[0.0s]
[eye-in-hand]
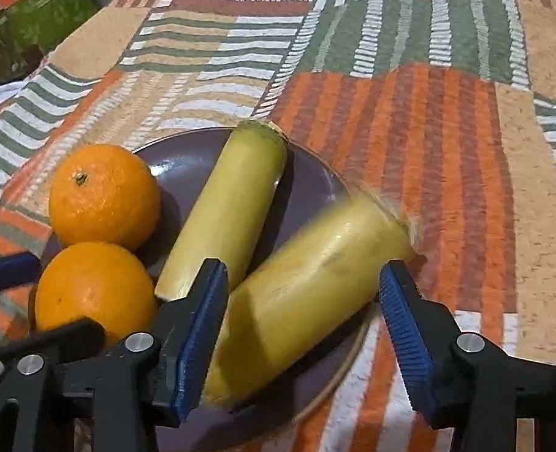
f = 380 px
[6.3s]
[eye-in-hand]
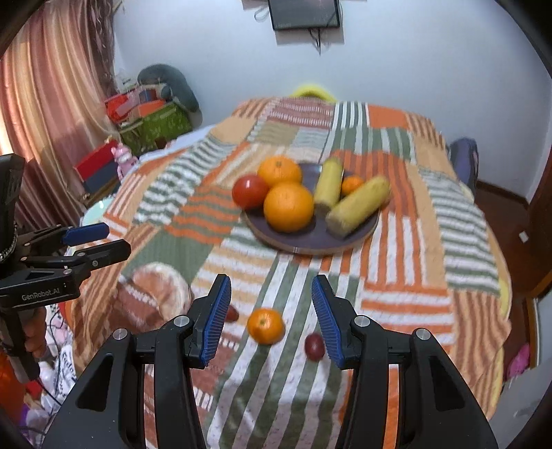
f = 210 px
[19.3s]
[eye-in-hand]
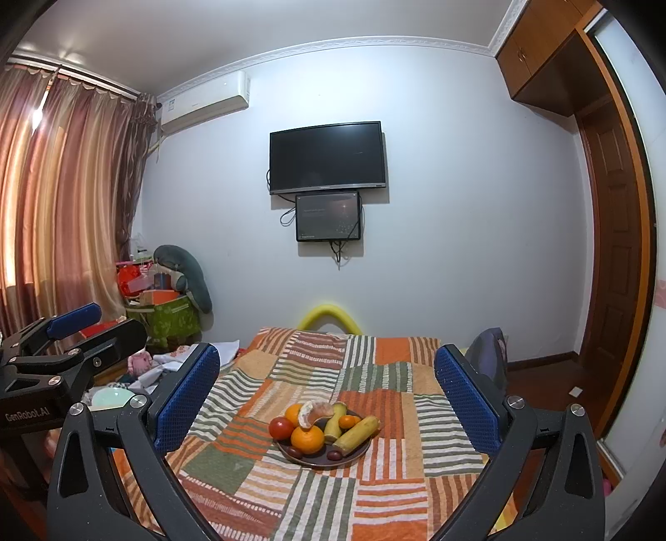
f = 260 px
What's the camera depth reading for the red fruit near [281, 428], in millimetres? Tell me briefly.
Roughly 426 mm.

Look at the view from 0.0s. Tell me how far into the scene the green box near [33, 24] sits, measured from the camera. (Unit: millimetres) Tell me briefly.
1072 mm or so.

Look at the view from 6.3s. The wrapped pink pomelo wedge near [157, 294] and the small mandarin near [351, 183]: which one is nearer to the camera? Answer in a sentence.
The wrapped pink pomelo wedge is closer to the camera.

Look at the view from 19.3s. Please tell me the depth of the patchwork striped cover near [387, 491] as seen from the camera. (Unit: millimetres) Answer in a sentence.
The camera is 308 mm from the patchwork striped cover near [387, 491].

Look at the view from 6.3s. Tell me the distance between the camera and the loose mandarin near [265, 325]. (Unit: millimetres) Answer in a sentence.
That's 174 mm.

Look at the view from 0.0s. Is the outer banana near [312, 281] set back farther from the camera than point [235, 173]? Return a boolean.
False

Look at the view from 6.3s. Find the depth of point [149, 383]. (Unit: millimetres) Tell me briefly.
148 mm.

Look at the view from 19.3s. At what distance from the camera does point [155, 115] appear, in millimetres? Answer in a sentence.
Its depth is about 1682 mm.

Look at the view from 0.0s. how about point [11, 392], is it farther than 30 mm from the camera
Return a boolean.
True

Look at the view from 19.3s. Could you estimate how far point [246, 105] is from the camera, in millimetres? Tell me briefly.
Depth: 1565 mm.

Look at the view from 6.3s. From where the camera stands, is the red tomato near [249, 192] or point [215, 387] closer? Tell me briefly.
point [215, 387]

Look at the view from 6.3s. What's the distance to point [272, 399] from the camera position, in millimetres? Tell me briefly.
About 141 mm.

